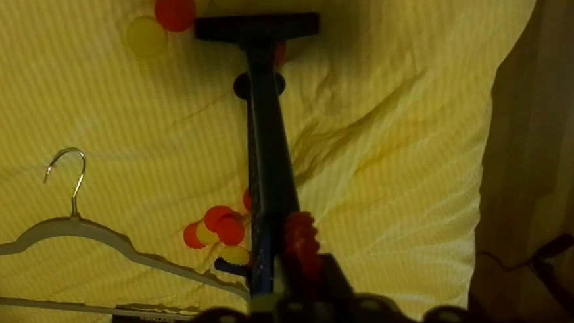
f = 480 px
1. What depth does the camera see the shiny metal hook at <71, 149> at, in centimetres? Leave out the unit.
44.1
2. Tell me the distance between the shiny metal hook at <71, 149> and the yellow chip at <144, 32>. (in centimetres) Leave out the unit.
12.7
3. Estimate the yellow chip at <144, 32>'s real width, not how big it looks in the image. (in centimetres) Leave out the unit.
3.1
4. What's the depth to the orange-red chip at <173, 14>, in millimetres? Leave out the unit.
376
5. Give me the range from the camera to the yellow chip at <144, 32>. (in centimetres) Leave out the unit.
38.3
